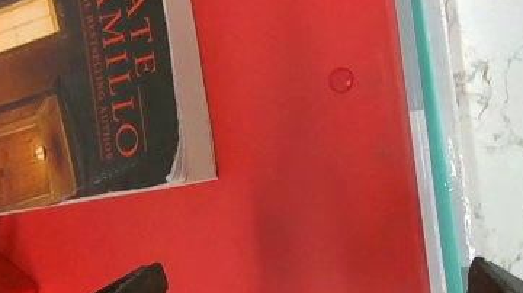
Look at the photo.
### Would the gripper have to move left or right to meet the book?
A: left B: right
A

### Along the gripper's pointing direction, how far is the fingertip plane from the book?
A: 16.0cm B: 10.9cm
B

